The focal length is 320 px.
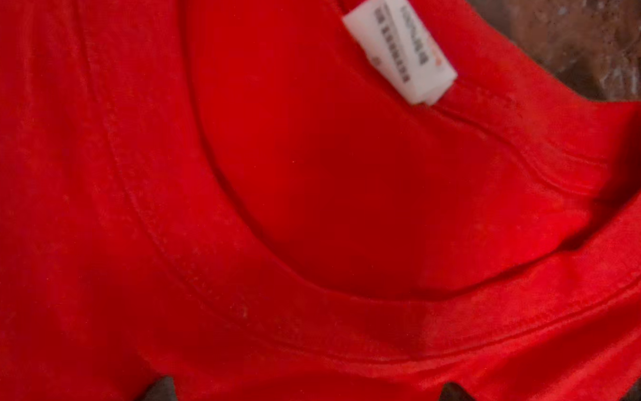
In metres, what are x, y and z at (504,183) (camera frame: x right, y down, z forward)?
(0.063, -0.005, 0.114)

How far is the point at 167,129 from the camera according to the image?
0.086 m

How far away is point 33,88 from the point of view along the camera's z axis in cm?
7.7

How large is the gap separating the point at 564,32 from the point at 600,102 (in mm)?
33

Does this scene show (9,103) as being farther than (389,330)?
No

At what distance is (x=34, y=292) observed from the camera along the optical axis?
0.080 meters

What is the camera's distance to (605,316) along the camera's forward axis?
121 millimetres

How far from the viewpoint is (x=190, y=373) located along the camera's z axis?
9.0 centimetres

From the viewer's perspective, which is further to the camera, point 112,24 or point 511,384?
point 511,384

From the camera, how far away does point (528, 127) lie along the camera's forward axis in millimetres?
119

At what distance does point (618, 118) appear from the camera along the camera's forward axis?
5.14 inches

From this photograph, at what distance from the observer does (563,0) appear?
0.132 m

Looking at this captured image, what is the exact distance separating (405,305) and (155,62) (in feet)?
0.326

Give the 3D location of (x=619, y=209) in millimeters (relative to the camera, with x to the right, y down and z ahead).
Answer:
(111, 3, 126)

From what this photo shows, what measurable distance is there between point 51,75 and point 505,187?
0.138 metres

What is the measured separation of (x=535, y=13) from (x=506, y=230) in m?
0.078

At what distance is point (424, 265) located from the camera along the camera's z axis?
109 mm

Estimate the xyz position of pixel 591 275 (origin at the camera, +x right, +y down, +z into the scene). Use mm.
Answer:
(98, 26, 120)

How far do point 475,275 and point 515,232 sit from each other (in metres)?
0.020

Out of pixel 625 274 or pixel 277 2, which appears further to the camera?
pixel 625 274
